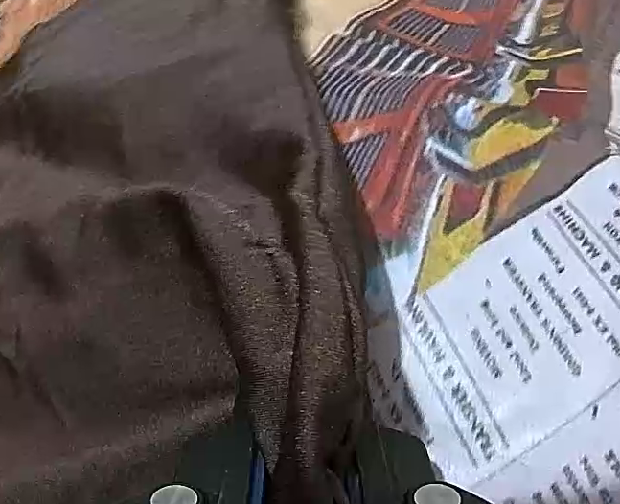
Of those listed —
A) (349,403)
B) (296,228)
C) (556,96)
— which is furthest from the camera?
(556,96)

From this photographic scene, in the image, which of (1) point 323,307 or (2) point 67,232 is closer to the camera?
(1) point 323,307

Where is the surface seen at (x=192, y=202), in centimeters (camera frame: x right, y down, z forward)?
(-2.9, -1.2, 14.6)

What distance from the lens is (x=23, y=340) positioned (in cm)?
14.8

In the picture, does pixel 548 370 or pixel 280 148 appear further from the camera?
pixel 280 148

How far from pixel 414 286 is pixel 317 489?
5.1 cm

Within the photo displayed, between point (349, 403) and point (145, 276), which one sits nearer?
point (349, 403)

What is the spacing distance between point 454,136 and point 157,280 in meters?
0.085

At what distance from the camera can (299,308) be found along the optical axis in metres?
0.127

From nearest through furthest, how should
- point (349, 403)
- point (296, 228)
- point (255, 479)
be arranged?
1. point (255, 479)
2. point (349, 403)
3. point (296, 228)

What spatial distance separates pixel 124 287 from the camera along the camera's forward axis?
0.483ft

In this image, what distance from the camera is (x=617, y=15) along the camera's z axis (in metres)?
0.251

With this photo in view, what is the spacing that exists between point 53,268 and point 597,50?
0.785ft

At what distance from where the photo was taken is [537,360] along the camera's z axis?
0.118 m

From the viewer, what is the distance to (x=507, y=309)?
12.6 cm

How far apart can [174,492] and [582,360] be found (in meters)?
0.085

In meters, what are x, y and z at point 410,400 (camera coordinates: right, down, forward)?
(0.021, 0.031, 0.122)

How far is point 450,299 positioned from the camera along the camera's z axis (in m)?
0.130

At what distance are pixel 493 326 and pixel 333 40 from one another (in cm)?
11.2

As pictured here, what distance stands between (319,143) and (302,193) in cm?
1.6

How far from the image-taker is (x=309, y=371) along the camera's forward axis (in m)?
0.118

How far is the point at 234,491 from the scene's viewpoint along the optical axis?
81mm

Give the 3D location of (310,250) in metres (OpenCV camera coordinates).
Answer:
(0.000, 0.000, 0.134)
